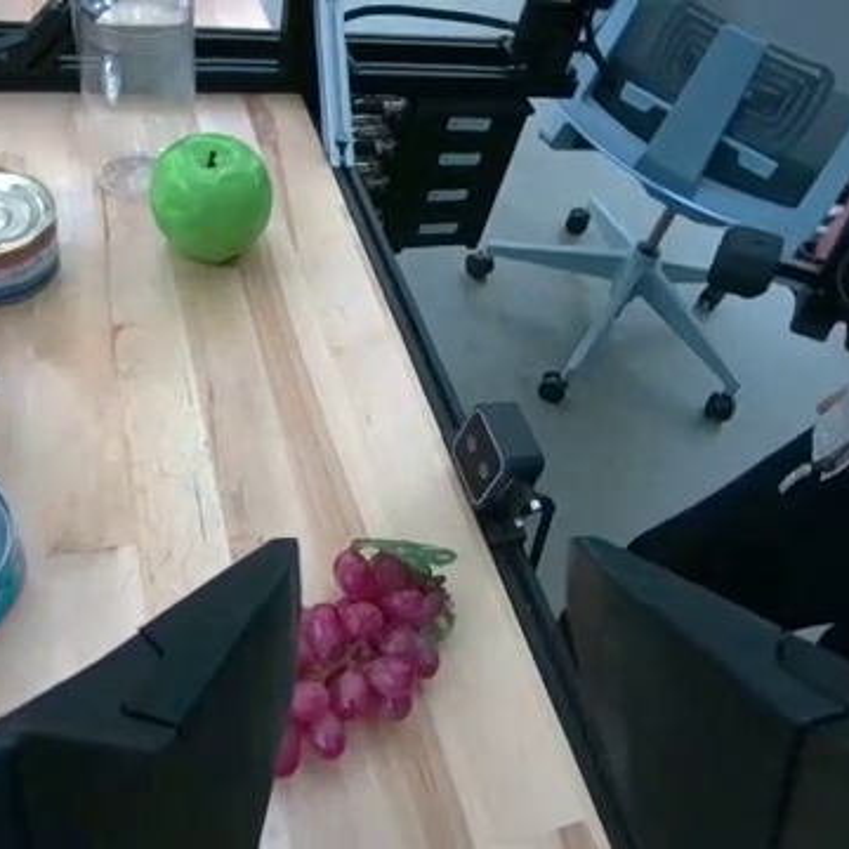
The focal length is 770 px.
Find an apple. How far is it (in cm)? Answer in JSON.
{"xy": [208, 189], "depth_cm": 47.9}
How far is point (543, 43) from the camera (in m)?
0.724
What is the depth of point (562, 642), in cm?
40.4
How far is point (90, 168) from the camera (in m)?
0.569
